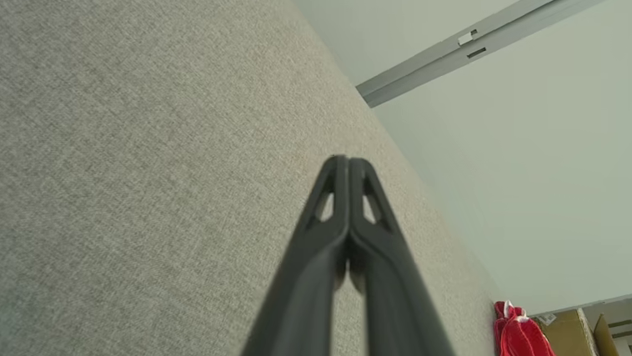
Estimate the distance between the camera and the point at (530, 334). [centimeters]
Answer:
Maybe 49.9 centimeters.
checking depth order, the point at (328, 112) or the point at (375, 27) nearer the camera?
Answer:
It's the point at (328, 112).
between the point at (541, 277) and the point at (562, 52) which is further from camera
Answer:
That's the point at (541, 277).
